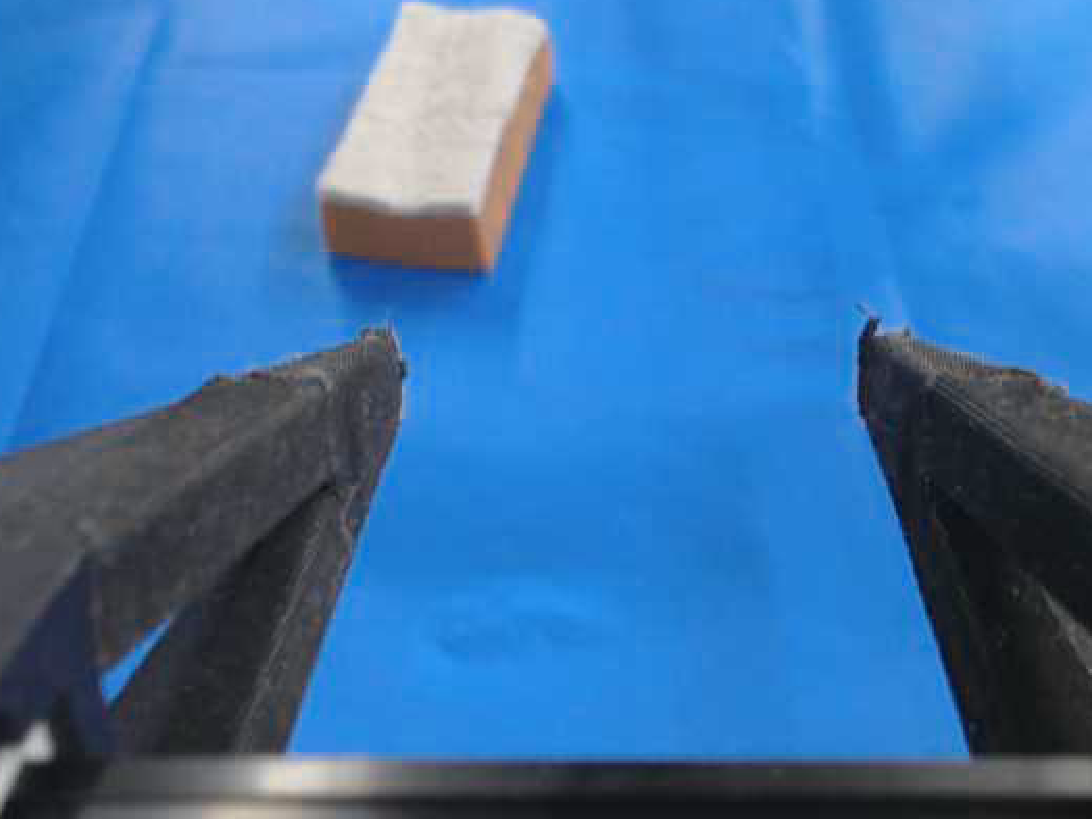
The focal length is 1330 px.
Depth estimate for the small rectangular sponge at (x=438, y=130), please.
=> 44.9 centimetres
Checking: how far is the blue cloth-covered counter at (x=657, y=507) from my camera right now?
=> 37.2 centimetres
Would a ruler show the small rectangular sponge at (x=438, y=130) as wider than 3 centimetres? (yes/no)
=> yes
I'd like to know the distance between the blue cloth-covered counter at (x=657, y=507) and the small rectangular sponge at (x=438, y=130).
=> 15.6 centimetres
